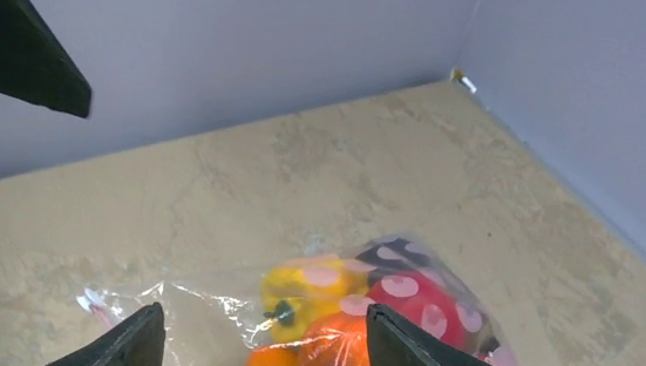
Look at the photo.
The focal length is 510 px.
Of the food @ (352, 337) and the spot at pixel (401, 163), the one farther from the camera is the spot at pixel (401, 163).
The estimated depth of the spot at pixel (631, 252) from the camera is 62 cm.
As for the spot at pixel (278, 230) and the spot at pixel (238, 103), the farther away is the spot at pixel (238, 103).
A straight line from the spot at pixel (278, 230) to the spot at pixel (631, 252) would be 41 cm long.
Of the spot at pixel (307, 122) and the spot at pixel (123, 325), the one with the larger depth is the spot at pixel (307, 122).
From the viewpoint of this photo, the spot at pixel (85, 1) is 53 cm away.
A straight line from the spot at pixel (123, 325) to the food @ (352, 337) would be 23 cm long.
